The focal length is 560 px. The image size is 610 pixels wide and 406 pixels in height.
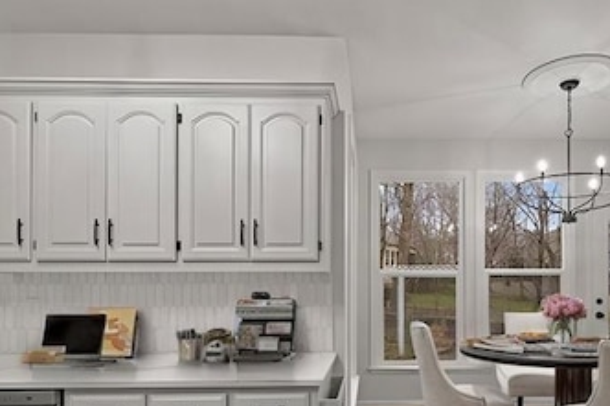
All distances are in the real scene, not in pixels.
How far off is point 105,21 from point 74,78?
36cm

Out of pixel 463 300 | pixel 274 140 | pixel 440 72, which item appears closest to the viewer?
pixel 274 140

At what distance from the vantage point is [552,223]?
540 cm

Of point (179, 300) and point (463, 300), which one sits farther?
point (463, 300)

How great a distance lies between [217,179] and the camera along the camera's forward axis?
10.1ft

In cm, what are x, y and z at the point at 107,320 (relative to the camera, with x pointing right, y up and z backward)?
(-107, -66, -319)

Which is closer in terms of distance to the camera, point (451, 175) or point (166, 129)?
point (166, 129)

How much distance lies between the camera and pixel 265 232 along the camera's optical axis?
9.88 feet

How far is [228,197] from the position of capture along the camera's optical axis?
3.05 m

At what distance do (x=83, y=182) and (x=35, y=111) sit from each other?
439mm

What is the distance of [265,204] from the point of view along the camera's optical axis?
3.03 meters

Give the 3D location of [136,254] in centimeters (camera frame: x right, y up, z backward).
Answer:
(-86, -29, -306)

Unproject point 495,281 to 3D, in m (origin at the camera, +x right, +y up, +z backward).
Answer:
(1.92, -0.80, -5.36)

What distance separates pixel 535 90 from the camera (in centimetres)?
388

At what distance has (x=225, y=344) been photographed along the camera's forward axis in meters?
3.00

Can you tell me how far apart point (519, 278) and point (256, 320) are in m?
3.35

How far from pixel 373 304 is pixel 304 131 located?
111 inches

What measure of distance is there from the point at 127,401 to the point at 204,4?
6.58 feet

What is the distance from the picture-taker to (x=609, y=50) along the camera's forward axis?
3339 mm

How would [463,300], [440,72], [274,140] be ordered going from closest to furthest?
[274,140] < [440,72] < [463,300]

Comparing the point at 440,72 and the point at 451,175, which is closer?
the point at 440,72

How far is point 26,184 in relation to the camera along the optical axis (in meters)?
3.15

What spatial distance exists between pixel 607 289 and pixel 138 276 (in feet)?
14.6
